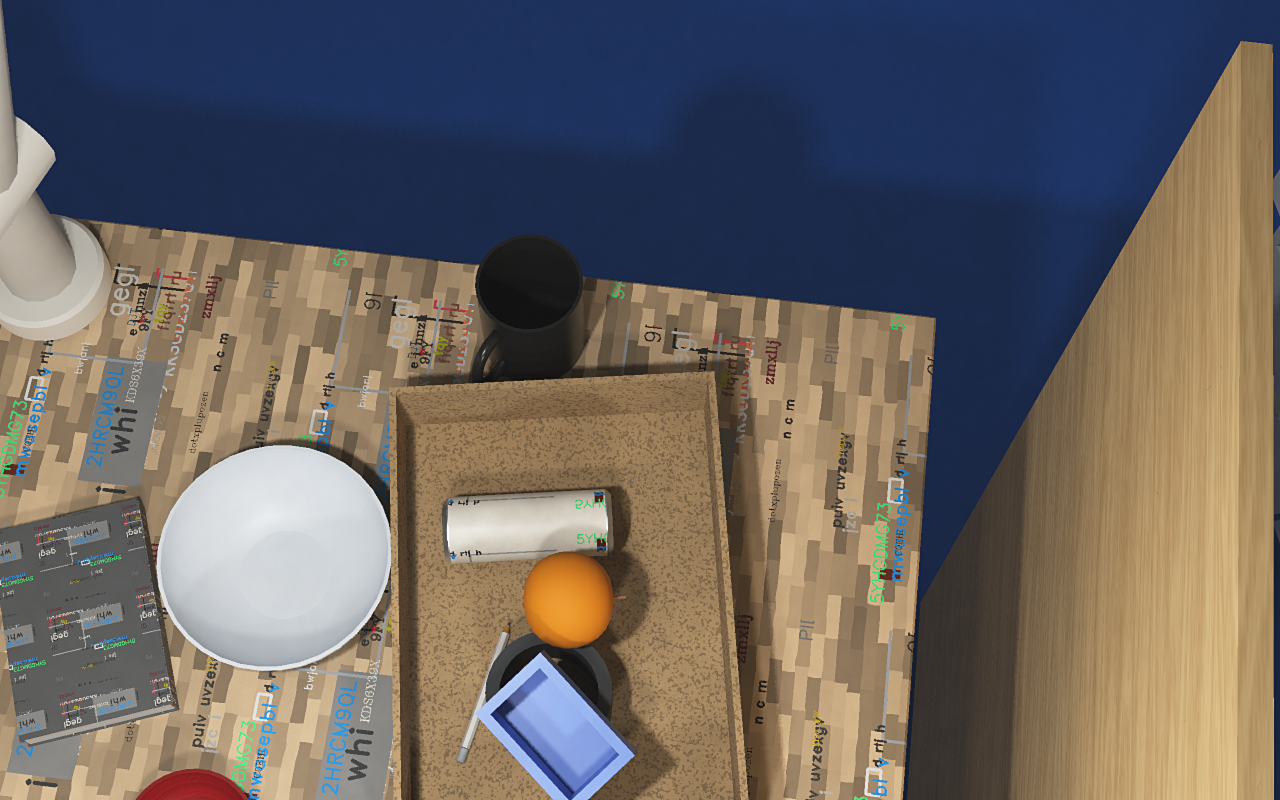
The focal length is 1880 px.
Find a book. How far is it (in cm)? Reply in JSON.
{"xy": [84, 623], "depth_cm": 147.8}
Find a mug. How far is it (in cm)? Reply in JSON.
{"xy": [529, 300], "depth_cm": 160.6}
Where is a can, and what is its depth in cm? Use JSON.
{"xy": [527, 525], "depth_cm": 148.0}
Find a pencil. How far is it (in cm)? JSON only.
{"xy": [481, 700], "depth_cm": 147.5}
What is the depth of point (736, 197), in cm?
266.6
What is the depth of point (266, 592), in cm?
151.0
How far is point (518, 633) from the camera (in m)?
1.502
